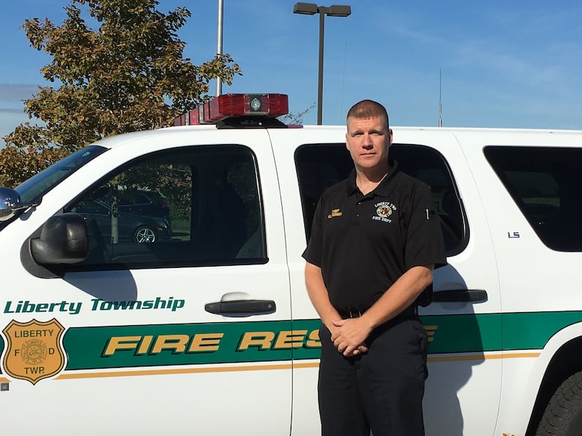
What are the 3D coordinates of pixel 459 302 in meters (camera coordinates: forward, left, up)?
(4.17, -0.76, -0.38)

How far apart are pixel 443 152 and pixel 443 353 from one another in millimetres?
975

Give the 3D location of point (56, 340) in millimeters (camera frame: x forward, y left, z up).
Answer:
(3728, 946, -496)

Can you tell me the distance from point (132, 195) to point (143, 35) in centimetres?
959

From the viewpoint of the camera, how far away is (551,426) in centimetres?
437

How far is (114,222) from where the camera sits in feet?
12.8

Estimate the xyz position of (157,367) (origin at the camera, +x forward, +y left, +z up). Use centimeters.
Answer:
(382, 55, -62)

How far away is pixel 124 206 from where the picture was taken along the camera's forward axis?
395 cm

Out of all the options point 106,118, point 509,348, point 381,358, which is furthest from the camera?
point 106,118

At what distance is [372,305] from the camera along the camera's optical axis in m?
3.61

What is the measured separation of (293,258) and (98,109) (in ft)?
30.0

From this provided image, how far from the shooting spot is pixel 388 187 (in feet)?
12.0

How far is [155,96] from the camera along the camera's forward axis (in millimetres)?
13118

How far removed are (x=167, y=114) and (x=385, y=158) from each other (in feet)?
31.5

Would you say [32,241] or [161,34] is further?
[161,34]

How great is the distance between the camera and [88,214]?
12.8 feet

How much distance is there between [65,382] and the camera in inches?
147

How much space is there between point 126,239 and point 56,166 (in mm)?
690

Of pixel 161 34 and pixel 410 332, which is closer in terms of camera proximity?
pixel 410 332

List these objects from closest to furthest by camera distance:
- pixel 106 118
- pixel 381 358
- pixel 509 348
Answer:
pixel 381 358 → pixel 509 348 → pixel 106 118

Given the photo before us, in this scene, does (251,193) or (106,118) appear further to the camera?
(106,118)

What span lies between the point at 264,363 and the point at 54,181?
1230mm

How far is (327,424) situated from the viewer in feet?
12.3
